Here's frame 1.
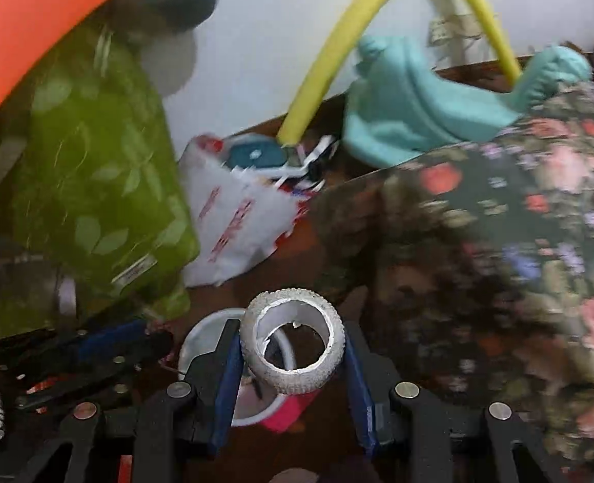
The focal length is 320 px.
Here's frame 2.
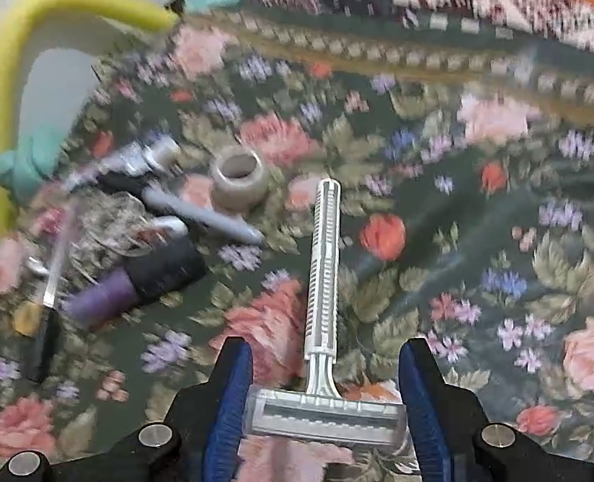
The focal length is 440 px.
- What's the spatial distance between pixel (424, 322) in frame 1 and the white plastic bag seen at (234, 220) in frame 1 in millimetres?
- Approximately 436 mm
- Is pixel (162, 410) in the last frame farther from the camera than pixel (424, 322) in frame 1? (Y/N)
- N
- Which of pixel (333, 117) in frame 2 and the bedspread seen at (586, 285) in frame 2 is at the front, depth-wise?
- The bedspread seen at (586, 285) in frame 2
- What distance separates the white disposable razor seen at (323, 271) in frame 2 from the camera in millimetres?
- Approximately 163 mm
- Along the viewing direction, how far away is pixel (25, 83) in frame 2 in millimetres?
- Approximately 759 mm
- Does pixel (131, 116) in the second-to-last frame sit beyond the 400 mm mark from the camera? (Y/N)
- N
